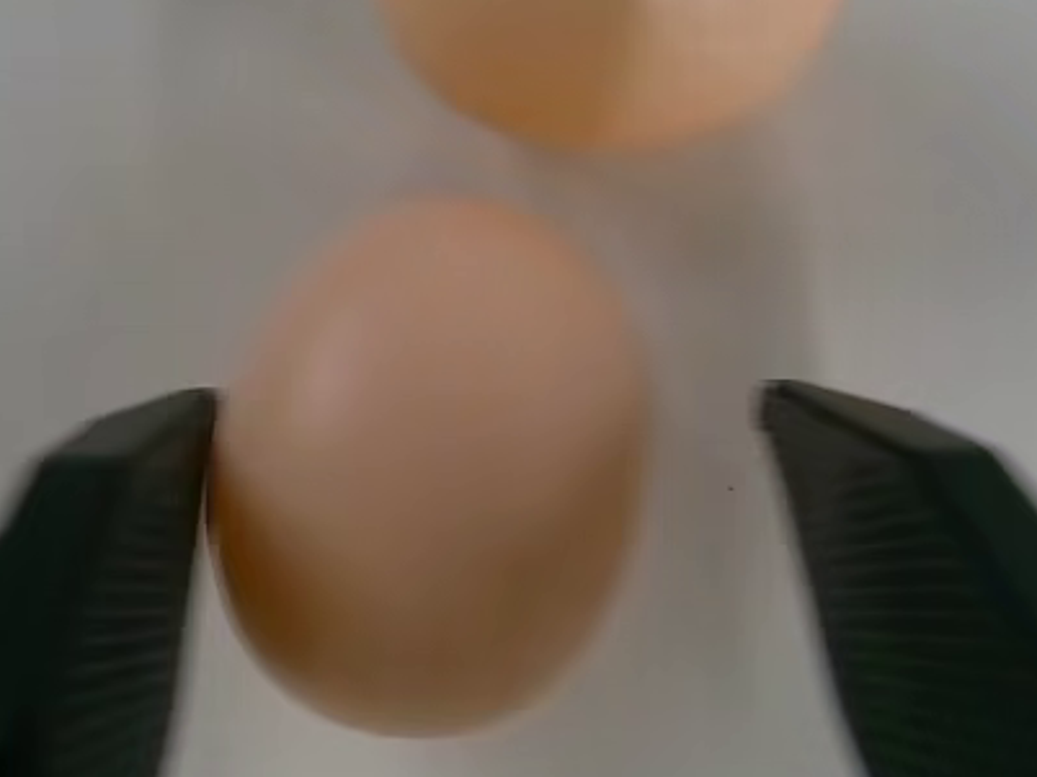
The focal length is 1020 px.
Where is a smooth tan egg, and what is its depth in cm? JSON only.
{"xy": [426, 453], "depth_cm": 8.1}
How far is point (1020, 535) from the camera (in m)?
0.069
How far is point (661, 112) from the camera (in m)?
0.110
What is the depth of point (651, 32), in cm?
10.2
